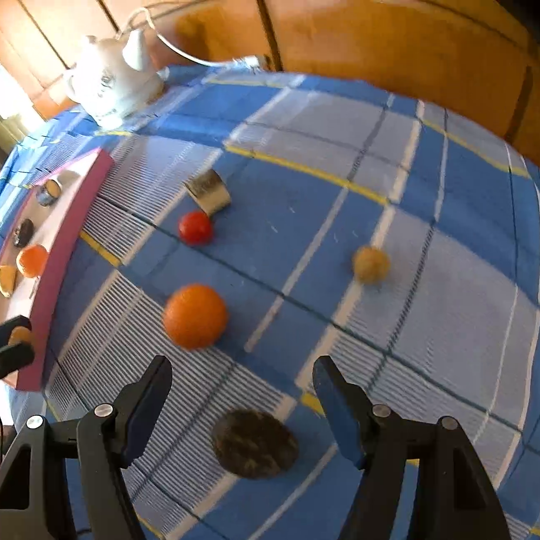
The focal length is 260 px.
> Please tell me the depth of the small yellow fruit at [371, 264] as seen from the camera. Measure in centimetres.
13.9 cm
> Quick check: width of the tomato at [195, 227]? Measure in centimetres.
2.7 cm
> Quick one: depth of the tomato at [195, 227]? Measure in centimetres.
17.8 cm
